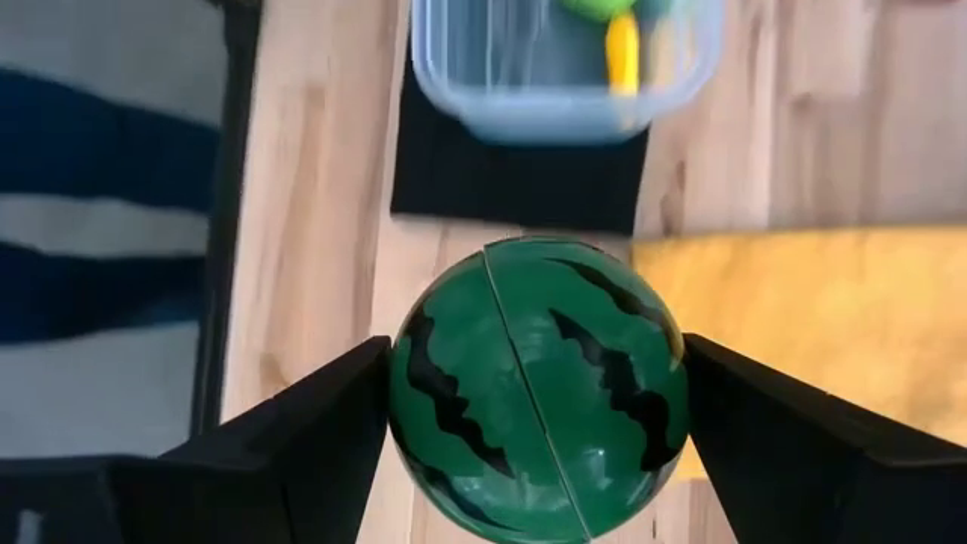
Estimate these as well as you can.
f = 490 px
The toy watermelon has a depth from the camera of 3.1 inches.
